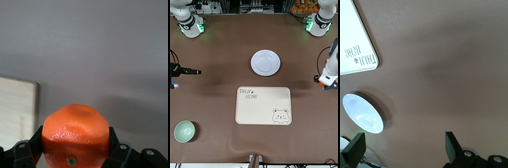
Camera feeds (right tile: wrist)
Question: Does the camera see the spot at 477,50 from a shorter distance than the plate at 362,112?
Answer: yes

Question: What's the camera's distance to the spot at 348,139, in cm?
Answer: 89.6 centimetres

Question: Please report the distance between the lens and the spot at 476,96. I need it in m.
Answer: 0.353 metres

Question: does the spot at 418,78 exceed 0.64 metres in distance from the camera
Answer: no

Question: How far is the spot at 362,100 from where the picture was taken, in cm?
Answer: 51.4 centimetres

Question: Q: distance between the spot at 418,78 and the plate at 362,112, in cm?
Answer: 37.2 centimetres

